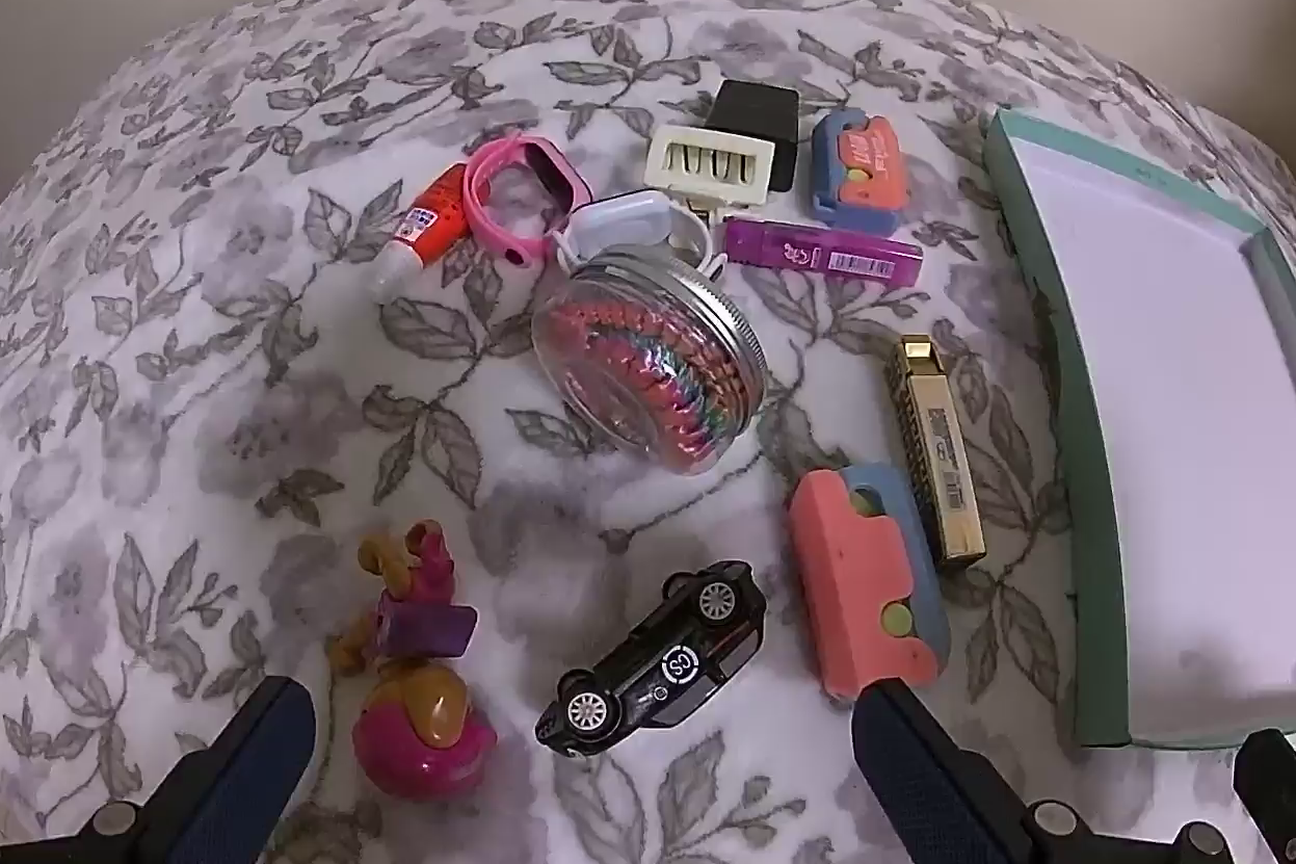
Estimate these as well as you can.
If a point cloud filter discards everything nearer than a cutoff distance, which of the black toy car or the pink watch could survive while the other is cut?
the pink watch
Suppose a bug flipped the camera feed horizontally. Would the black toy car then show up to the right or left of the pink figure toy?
left
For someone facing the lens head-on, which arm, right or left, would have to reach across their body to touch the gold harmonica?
right
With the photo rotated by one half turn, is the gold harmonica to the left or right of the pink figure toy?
left
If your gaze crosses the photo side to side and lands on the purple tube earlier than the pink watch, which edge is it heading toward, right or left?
left
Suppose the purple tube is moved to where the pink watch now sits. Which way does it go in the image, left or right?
left
